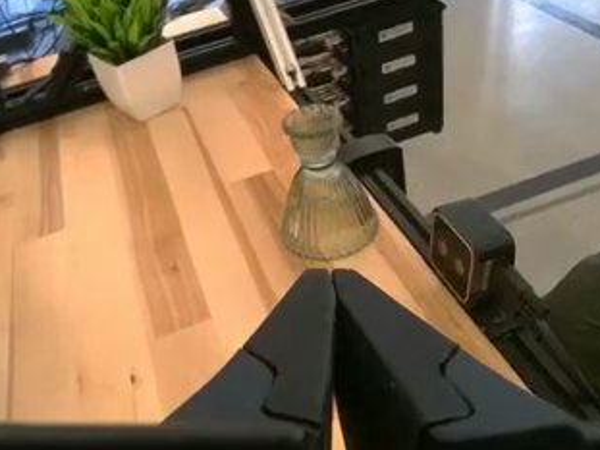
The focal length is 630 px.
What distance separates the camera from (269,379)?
6.8 cm

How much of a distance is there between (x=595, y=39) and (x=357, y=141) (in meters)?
2.636

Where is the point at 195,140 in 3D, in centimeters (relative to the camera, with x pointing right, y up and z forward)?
(-11.0, 9.0, 65.2)

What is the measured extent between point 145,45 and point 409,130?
450 millimetres

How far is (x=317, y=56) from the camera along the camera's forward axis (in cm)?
84.4

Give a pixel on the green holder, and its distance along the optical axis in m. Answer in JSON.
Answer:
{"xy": [328, 188], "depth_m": 0.466}

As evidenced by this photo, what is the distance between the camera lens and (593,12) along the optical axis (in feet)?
9.735

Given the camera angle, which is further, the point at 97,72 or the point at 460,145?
the point at 460,145

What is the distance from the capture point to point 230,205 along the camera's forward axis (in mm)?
550

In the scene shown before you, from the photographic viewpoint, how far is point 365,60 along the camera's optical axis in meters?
0.866

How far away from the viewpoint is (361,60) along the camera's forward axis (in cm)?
86.4

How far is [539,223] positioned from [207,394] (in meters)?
1.986

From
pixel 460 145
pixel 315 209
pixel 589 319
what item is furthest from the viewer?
pixel 460 145

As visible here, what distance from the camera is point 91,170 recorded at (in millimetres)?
636

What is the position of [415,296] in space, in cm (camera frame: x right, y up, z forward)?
(7.8, -4.8, 42.9)

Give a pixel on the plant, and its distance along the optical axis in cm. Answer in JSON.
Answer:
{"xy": [120, 2], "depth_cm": 61.9}

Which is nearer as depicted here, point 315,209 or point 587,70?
point 315,209

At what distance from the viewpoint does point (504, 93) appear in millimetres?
2540

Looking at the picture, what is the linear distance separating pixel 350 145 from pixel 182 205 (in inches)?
6.40
